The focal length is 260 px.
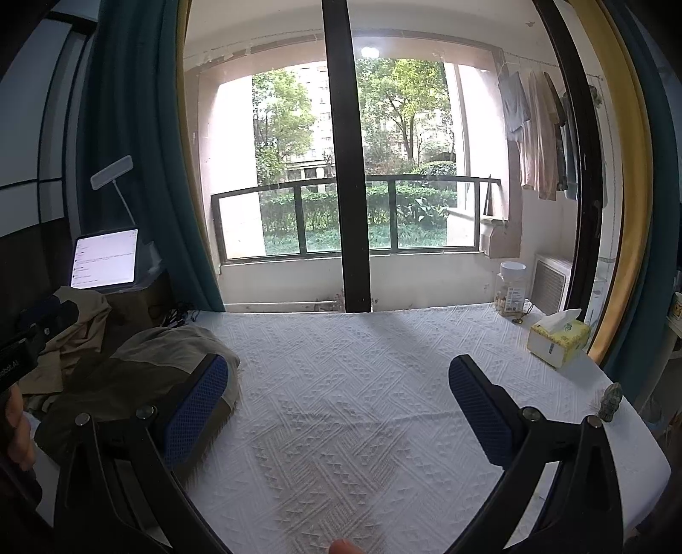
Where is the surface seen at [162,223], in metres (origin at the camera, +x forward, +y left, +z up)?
(0.529, 0.436, 0.147)

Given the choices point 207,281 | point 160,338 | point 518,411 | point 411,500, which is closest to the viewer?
point 518,411

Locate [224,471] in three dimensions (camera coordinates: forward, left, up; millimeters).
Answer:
(222, 131, -217)

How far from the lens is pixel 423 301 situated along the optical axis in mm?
1813

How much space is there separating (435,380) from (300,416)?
202 mm

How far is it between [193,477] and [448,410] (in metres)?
0.33

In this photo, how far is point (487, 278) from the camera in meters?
1.72

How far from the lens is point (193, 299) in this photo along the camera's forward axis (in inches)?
24.95

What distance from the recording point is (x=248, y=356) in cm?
45.9

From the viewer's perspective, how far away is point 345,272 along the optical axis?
0.66m

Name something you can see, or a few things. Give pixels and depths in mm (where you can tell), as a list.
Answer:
- tissue box (559, 337): 301 mm
- jar (512, 290): 470 mm
- bare cover (341, 384): 376 mm
- small figurine (610, 403)

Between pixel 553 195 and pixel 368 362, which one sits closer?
pixel 368 362

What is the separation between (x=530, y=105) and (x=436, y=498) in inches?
60.75

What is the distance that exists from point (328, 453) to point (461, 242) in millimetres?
1731

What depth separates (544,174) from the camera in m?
0.89

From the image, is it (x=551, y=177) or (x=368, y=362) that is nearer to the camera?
(x=368, y=362)

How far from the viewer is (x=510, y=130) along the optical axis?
1056 mm

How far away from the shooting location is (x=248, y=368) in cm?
42.5
